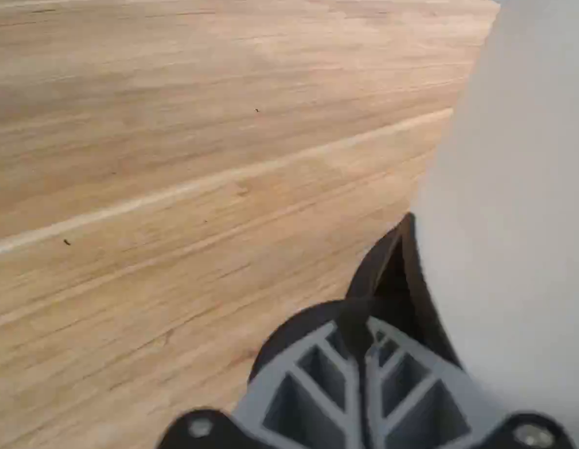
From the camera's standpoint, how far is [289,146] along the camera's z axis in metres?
0.22

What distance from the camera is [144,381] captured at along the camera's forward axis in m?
0.12

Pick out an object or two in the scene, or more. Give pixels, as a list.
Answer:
- black foot pedal [382,272]

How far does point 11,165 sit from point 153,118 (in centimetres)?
6.2

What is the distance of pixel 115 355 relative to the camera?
0.13 metres

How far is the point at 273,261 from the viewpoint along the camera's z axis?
0.541ft

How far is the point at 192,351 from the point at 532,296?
0.308ft

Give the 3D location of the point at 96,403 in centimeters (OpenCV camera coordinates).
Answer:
(-4.8, 4.4, 11.9)

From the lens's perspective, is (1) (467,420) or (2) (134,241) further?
(2) (134,241)

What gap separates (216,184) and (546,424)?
0.15 metres

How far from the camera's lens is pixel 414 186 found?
0.21 m

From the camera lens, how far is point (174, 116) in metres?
0.22

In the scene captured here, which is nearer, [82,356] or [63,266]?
[82,356]

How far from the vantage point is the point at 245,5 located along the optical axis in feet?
1.15

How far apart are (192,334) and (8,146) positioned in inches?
4.32

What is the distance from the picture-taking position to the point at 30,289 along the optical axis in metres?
0.14

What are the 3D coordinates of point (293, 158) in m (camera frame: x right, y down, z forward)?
(0.001, -0.030, 0.212)

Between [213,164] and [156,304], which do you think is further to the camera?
[213,164]
